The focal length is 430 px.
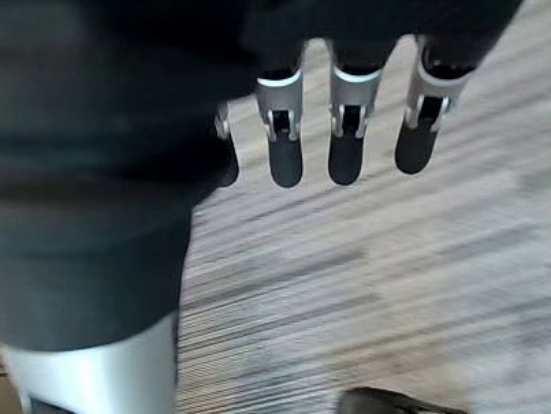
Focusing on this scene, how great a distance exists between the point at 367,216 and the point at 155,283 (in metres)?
0.61

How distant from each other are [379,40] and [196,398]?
0.68 metres

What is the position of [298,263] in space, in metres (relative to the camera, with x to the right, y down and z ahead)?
(0.036, 0.088, 0.666)

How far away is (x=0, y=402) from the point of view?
0.56 meters

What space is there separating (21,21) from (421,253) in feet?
2.04

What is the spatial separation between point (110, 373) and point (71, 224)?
0.097 ft

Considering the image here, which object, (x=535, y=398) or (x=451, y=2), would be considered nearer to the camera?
(x=451, y=2)

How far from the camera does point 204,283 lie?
70.9 cm

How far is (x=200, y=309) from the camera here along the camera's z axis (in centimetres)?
69.8

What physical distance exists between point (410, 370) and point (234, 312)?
0.911 feet

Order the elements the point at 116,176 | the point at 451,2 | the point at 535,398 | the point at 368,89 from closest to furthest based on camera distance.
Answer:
1. the point at 116,176
2. the point at 451,2
3. the point at 368,89
4. the point at 535,398

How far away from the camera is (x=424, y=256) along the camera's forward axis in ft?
2.00

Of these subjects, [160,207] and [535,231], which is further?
[535,231]

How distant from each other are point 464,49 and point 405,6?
0.04 m

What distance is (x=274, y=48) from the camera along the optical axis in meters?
0.07

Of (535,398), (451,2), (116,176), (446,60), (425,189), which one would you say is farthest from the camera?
(425,189)

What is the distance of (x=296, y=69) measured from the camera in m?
0.13

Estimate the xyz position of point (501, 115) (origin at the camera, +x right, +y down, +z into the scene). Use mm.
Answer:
(316, -125, 643)

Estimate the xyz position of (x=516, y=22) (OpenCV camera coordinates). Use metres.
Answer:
(0.349, -0.264, 0.684)

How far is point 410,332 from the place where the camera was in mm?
586

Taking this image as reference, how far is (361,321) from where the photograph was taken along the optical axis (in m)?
0.61

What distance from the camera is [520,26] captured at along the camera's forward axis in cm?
67.8

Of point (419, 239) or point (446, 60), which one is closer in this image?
point (446, 60)
